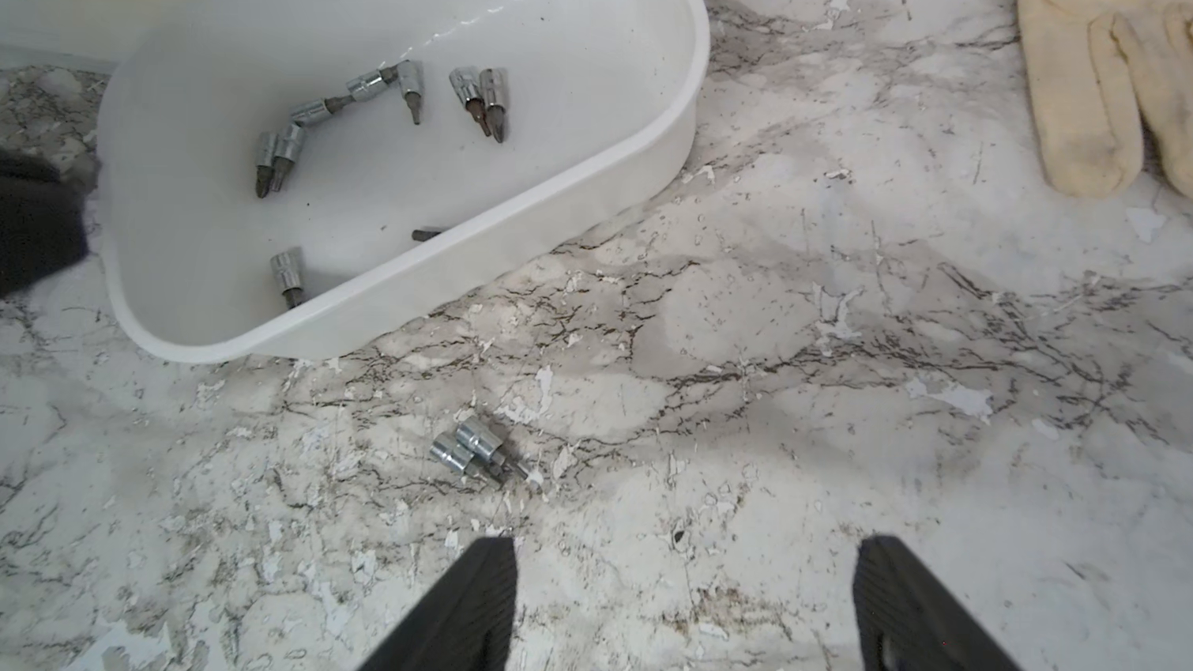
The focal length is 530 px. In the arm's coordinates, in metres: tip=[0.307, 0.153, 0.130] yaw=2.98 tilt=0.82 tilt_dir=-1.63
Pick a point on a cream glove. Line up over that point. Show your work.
Cream glove: pixel (1185, 11)
Where the gripper would land: (706, 522)
Offset right in the picture ≈ 0.218 m
Offset up in the picture ≈ 0.200 m
Picture right, in the arm's axes = (cos(yaw), sin(yaw)) = (cos(2.98), sin(2.98)) = (-0.987, 0.161)
Picture up, in the arm's axes = (-sin(yaw), cos(yaw)) = (-0.161, -0.987)
Move = offset right * picture right + offset up * picture up = 0.218 * (-0.987, 0.161) + 0.200 * (-0.161, -0.987) = (-0.247, -0.162) m
New position = tip + move = (0.307, 0.153) + (-0.247, -0.162) = (0.060, -0.009) m
Distance to move = sqrt((-0.247)^2 + (-0.162)^2) = 0.295 m
Lined up already (within 0.02 m)? 0.295 >= 0.02, so no
